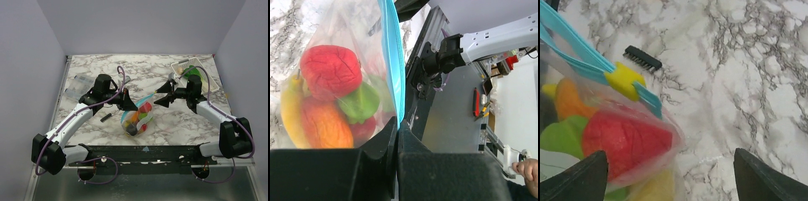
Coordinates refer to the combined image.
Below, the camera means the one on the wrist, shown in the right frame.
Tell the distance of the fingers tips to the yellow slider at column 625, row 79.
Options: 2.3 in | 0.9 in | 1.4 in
2.3 in
